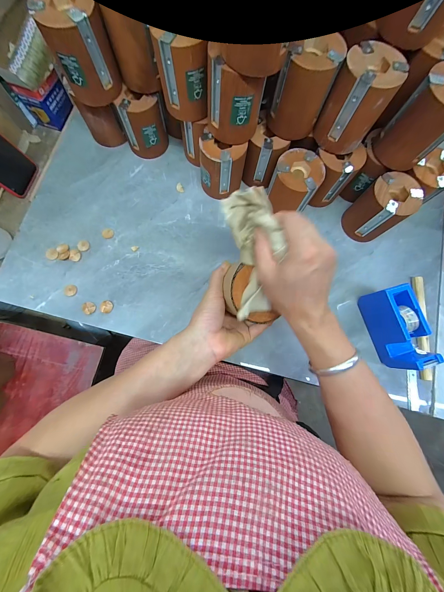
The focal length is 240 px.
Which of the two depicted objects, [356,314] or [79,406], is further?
[356,314]

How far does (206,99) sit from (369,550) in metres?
0.485

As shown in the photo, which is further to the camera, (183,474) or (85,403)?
(85,403)

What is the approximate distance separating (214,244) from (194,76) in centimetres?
23.2

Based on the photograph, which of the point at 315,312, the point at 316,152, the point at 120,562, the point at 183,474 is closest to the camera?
the point at 120,562

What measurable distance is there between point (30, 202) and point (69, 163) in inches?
4.14

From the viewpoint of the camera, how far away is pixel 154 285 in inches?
16.89

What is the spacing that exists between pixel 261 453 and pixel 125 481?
0.087m

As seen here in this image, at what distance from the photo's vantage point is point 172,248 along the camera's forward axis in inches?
17.39

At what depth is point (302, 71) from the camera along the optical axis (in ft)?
0.938

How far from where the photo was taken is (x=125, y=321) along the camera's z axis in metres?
0.413

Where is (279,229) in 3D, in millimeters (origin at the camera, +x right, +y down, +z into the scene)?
(63, -73, 260)

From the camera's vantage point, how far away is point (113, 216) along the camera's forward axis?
0.445 meters

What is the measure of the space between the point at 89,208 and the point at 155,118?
0.643ft

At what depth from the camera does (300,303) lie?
0.255 m

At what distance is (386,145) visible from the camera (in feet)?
1.186

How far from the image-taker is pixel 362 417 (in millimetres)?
246

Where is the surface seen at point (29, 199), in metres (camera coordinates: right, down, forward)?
(-0.363, -0.181, 0.446)

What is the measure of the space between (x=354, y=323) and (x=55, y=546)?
455 mm

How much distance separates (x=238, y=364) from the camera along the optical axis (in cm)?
42.0

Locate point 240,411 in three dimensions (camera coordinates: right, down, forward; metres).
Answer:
(0.016, 0.099, 0.203)

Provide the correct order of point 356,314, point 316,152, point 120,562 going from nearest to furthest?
point 120,562 < point 316,152 < point 356,314

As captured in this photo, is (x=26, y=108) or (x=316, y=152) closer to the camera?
(x=316, y=152)
